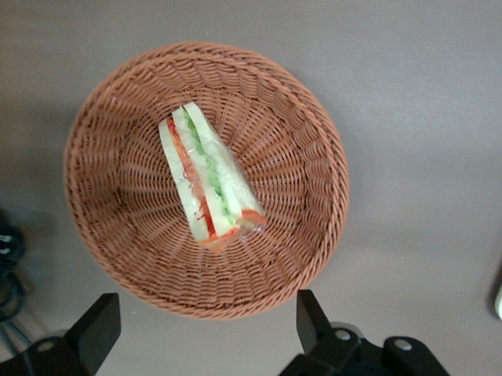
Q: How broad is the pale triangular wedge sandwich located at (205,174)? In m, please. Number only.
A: 0.060
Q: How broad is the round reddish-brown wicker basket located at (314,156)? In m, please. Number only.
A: 0.288
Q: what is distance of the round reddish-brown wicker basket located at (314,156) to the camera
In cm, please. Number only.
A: 31.3
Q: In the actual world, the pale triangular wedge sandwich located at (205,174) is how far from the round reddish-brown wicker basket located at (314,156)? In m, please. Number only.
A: 0.118
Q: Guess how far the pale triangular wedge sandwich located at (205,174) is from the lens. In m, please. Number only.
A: 0.260
